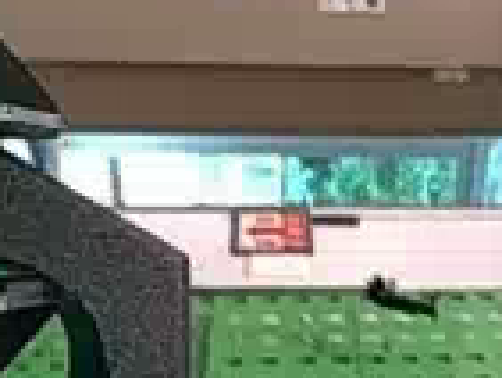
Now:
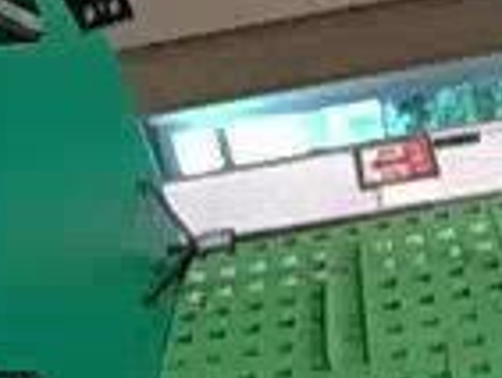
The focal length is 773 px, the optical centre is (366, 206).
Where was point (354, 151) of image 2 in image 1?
[233, 213]
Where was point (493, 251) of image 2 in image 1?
[345, 344]
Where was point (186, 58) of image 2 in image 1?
[86, 82]
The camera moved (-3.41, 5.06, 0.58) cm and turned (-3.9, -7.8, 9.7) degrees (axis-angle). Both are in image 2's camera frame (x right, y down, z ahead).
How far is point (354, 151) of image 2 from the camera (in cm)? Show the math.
In image 1: (233, 213)
Lens distortion: small
Corrected for the turn = (233, 213) rotated by (3.9, 7.8, -9.7) degrees = (338, 174)
Shift in y = 174 - 151 = 23 px
Pixels from centre = 174 - 206 = -32 px
Depth = (focal length * move down - pixels from centre * move ahead) / shift = (773 * 5.06 - (-32) * 0.58) / 23 = (3911.38 - (-18.56)) / 23 = 3929.94 / 23 = 170.9 cm
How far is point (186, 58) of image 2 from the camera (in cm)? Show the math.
In image 1: (86, 82)
Lens distortion: small
Corrected for the turn = (86, 82) rotated by (3.9, 7.8, -9.7) degrees = (177, 73)
Shift in y = 73 - 58 = 15 px
Pixels from centre = 73 - 206 = -133 px
Depth = (focal length * move down - pixels from centre * move ahead) / shift = (773 * 5.06 - (-133) * 0.58) / 15 = (3911.38 - (-77.14)) / 15 = 3988.52 / 15 = 265.9 cm
